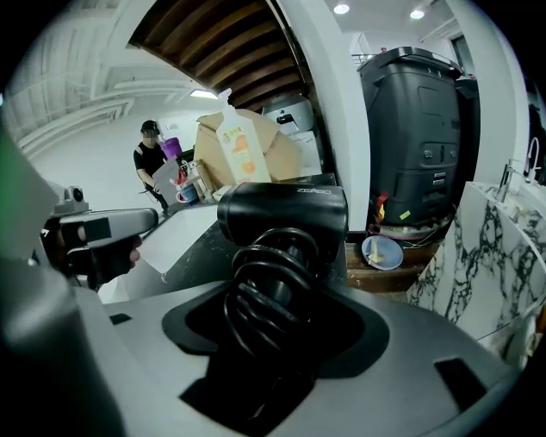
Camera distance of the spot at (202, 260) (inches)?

8.2in

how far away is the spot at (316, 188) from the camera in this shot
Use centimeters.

11.3cm

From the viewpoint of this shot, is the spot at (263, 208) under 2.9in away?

No

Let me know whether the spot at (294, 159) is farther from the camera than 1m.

No

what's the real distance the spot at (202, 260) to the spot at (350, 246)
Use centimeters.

84.4cm

